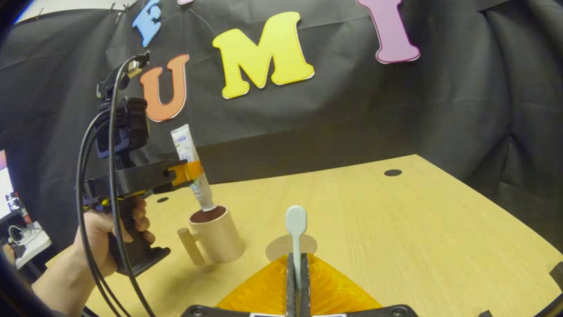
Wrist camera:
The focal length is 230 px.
Operator: The cup at [215, 235] is how far from the camera in centimeters?
Robot: 32.9 centimetres.
Operator: The surface at [437, 228] is how far from the camera in centimeters?
Robot: 28.3 centimetres.
Operator: The flat round coaster at [280, 245] is how far from the camera in centimeters?
Robot: 37.0 centimetres.
Operator: The table at [444, 233] is how far from the camera in centimeters?
Robot: 26.2 centimetres.
Operator: The surface at [446, 61] is how far from the camera in centimeters?
Robot: 50.2 centimetres.
